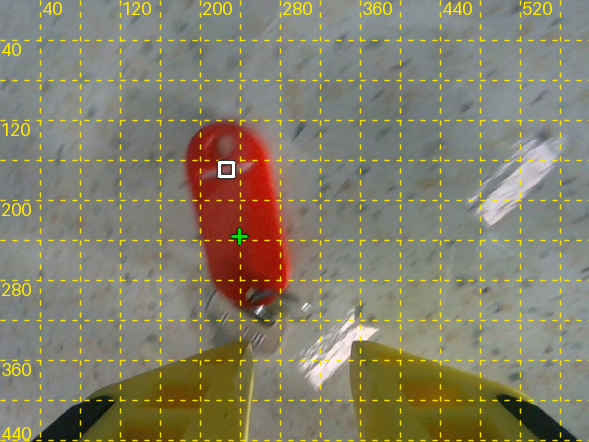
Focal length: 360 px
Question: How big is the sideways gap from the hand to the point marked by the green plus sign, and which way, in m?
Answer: Left 0.016m

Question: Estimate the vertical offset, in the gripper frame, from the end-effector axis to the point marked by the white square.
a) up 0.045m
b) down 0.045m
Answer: a

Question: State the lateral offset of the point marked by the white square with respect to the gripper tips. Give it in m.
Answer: Left 0.019m

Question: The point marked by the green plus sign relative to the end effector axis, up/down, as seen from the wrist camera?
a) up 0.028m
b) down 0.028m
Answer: a

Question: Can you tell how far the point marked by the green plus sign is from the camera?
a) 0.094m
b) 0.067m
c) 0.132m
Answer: a

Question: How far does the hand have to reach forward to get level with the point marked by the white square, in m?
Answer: 0.018m

